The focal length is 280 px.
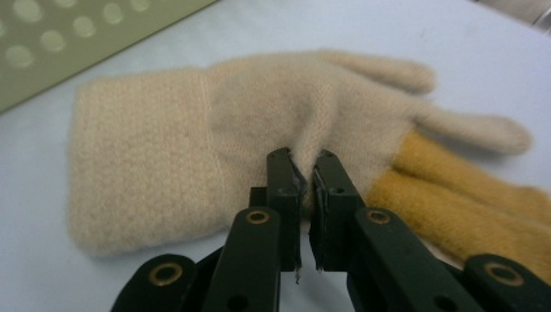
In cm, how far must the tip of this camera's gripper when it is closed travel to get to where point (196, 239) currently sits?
4.5

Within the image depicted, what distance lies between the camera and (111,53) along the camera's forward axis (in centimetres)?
15.4

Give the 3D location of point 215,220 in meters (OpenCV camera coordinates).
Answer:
(-0.020, 0.021, 0.092)

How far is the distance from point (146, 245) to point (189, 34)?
0.125m

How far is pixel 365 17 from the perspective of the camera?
179 mm

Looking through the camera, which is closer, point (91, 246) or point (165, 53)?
point (91, 246)

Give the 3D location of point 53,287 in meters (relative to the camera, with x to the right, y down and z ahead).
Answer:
(-0.079, 0.047, 0.100)

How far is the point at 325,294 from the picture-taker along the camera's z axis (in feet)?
0.332

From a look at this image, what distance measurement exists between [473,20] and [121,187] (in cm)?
22.5

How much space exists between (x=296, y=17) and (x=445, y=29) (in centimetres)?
9.4

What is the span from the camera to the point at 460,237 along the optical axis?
93 mm

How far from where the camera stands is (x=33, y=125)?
0.132 metres

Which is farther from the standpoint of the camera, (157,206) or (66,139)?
(66,139)

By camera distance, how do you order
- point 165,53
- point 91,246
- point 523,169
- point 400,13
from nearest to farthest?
point 91,246, point 523,169, point 165,53, point 400,13

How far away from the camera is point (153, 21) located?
159 millimetres

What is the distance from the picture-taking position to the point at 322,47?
0.536 feet

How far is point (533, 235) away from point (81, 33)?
0.678 ft

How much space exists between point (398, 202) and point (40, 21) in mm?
166

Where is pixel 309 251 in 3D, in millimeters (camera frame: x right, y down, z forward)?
(11, 31, 92)

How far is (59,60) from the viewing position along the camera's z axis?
13.8 centimetres

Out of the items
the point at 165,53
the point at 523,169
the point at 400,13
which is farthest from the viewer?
the point at 400,13

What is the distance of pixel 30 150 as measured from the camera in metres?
0.126

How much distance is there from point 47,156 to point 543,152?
0.756 ft

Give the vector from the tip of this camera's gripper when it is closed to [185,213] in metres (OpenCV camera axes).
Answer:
(-0.038, 0.012, -0.021)

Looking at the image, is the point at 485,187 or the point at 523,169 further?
the point at 523,169

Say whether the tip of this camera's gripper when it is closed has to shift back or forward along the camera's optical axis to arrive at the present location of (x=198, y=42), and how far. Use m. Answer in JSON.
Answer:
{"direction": "forward", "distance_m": 0.050}

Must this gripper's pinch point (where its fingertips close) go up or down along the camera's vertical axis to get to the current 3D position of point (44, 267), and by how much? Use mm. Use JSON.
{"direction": "down", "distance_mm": 34}
